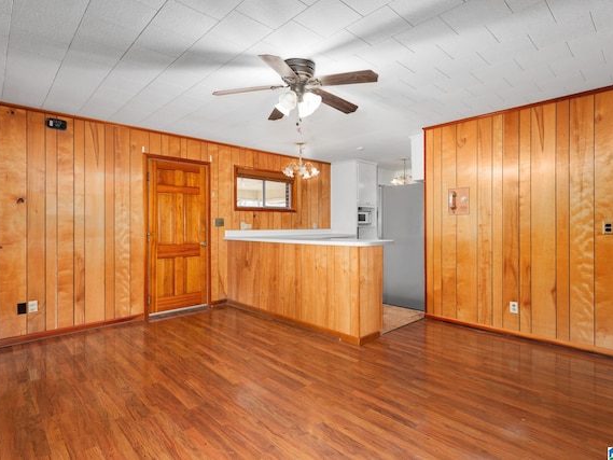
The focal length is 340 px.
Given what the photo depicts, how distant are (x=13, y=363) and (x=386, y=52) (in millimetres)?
4026

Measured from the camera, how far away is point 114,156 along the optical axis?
4.05m

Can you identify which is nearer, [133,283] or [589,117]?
[589,117]

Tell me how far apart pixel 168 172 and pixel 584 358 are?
500 cm

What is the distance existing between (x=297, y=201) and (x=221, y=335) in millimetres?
3110

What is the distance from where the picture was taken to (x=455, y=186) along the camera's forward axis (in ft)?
13.7

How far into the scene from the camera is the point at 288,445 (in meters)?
1.86

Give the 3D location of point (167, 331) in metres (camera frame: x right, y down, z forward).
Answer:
(-1.60, 1.16, 3.83)

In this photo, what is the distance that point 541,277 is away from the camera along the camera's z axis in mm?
3539

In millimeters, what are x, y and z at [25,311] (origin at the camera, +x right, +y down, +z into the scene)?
(-2937, 855, 3440)

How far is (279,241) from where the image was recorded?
4.25m

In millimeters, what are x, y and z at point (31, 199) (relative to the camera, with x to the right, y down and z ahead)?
(-2908, -319, 3488)

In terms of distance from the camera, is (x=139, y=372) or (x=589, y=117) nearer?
(x=139, y=372)

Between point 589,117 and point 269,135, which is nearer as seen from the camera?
point 589,117

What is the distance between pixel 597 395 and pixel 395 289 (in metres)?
2.73

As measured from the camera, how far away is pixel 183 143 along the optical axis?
4668 millimetres

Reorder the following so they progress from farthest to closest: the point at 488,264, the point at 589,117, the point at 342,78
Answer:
the point at 488,264, the point at 589,117, the point at 342,78

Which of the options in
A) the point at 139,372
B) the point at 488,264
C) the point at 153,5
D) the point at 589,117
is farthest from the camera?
the point at 488,264

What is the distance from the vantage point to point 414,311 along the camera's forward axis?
186 inches

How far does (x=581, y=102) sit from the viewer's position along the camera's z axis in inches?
130

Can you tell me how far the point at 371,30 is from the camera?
2.17m

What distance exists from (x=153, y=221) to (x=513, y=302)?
4.39 m

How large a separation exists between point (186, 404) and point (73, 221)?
2689mm
